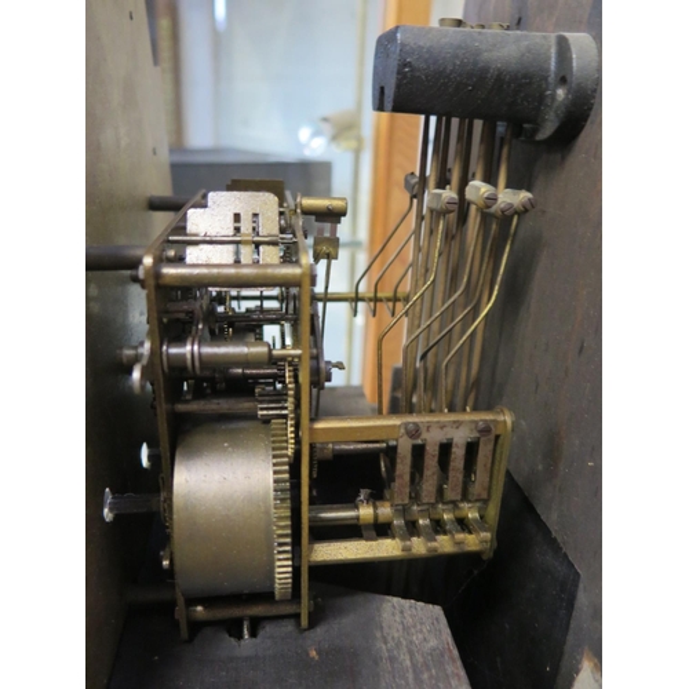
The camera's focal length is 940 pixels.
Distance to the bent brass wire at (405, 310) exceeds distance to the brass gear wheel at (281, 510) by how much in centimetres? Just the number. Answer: 4.1
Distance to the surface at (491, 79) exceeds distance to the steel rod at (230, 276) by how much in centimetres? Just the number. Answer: 4.1
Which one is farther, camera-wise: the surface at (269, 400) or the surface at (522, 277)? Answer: surface at (522, 277)
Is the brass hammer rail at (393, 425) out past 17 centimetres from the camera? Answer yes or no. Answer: Yes
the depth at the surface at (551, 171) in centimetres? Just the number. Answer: 29.6
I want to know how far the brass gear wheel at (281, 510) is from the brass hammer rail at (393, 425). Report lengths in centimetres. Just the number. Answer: 4.1
